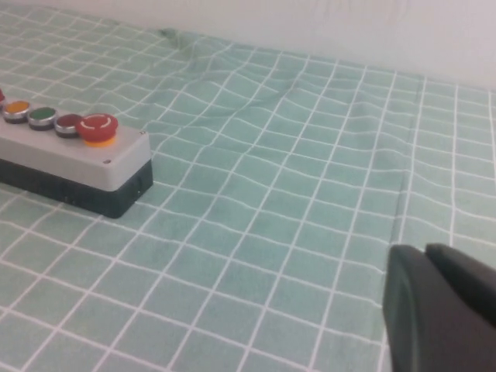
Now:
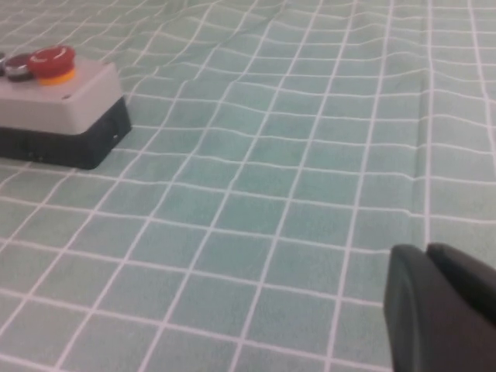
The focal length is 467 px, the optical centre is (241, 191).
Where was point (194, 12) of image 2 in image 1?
[216, 77]
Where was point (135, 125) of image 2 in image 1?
[156, 181]
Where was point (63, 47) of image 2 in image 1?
[108, 117]
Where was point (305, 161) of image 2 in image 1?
[297, 240]
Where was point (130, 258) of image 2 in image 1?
[144, 307]
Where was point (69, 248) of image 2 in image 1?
[93, 290]
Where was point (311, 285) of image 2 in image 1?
[289, 354]
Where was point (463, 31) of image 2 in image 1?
[444, 135]
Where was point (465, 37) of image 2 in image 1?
[446, 141]
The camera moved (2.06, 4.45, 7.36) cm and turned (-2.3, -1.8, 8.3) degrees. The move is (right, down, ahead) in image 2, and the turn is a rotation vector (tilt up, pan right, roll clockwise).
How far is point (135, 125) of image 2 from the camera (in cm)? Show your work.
Match in image 1: (156, 181)
Lens distortion: small
Without the rotation = (156, 181) rotated by (2.3, 1.8, -8.3) degrees = (169, 174)
Parallax in y = 174 - 125 = 49 px
Pixels from centre = 174 - 191 = -17 px
Depth = (focal length · move down - pixels from centre · move ahead) / parallax = (467 · 4.45 - (-17) · 7.36) / 49 = (2078.15 - (-125.12)) / 49 = 2203.27 / 49 = 45.0 cm
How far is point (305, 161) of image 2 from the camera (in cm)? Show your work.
Match in image 1: (297, 240)
Lens distortion: small
Without the rotation = (297, 240) rotated by (2.3, 1.8, -8.3) degrees = (317, 212)
Parallax in y = 212 - 161 = 51 px
Pixels from centre = 212 - 191 = 21 px
Depth = (focal length · move down - pixels from centre · move ahead) / parallax = (467 · 4.45 - 21 · 7.36) / 51 = (2078.15 - 154.56) / 51 = 1923.59 / 51 = 37.7 cm
